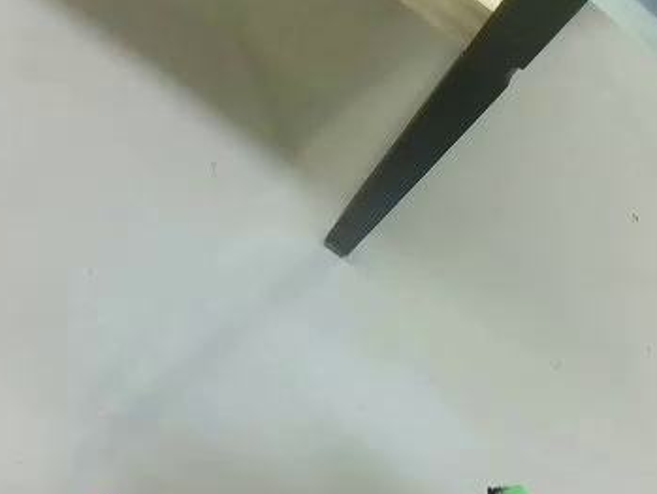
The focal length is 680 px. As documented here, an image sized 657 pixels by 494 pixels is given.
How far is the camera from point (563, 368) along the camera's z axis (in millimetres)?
284

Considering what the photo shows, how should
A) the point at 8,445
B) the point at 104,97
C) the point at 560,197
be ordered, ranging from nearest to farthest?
the point at 8,445, the point at 104,97, the point at 560,197

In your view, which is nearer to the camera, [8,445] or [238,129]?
[8,445]

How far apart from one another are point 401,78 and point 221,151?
0.090 meters

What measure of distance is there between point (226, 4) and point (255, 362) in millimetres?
162

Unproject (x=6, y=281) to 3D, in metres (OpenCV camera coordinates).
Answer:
(-0.127, 0.012, 0.247)

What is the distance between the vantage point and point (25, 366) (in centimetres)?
24.1

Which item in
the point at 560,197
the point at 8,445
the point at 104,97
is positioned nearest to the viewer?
the point at 8,445

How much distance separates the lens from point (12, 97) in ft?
0.874

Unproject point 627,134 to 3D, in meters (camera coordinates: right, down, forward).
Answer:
(0.154, -0.060, 0.324)

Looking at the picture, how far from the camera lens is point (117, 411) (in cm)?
24.4

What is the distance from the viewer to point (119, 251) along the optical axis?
25.9cm

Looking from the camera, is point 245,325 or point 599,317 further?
point 599,317

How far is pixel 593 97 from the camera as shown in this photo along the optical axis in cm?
32.5

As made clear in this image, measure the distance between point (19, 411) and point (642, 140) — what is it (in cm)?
31.9

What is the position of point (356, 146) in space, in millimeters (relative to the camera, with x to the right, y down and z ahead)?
(12, -43, 290)

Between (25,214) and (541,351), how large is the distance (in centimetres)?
22.5

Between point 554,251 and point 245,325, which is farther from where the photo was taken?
point 554,251

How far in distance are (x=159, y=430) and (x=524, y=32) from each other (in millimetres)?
193

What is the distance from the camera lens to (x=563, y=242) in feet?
0.982

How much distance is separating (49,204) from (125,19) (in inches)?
3.63

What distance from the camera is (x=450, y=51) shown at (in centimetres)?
31.3

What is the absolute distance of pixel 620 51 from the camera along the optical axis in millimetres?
338
